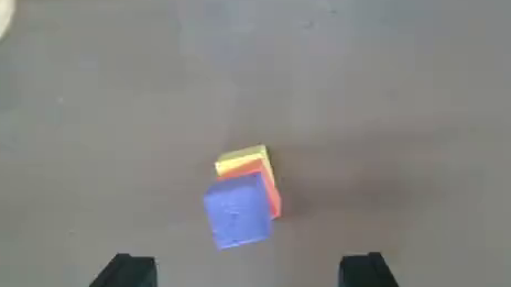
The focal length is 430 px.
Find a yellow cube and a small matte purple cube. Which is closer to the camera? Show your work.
Yellow cube: at (231, 159), depth ≈ 55.1 cm
Small matte purple cube: at (236, 201), depth ≈ 42.5 cm
Compare the depths: 42.5 < 55.1
Answer: small matte purple cube
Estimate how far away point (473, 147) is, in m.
0.593
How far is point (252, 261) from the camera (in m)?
0.633
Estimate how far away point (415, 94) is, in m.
0.584
